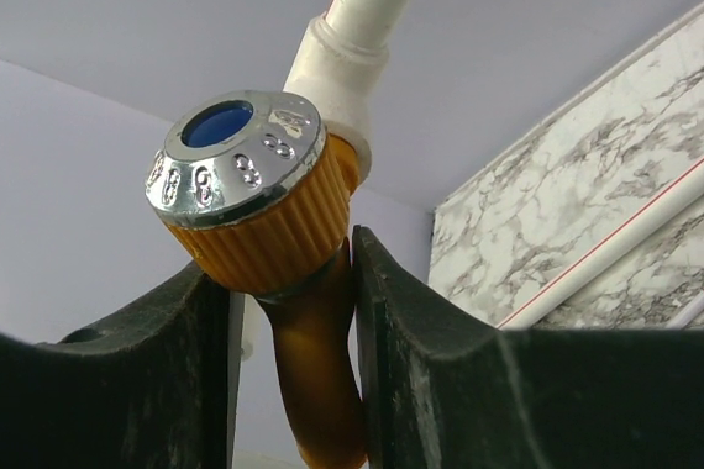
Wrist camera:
<question>Say whether the white pipe at (692, 184) is left of the gripper. Answer yes or no.</question>
<answer>No</answer>
<question>Report the distance the white pipe at (692, 184) lies ahead of the fingertips along the gripper's heading. Tell me briefly.</question>
<answer>7.6 in more.</answer>
<question>the silver cap less than 1 in from the end effector fingertips
Answer yes or no.</question>
<answer>No</answer>
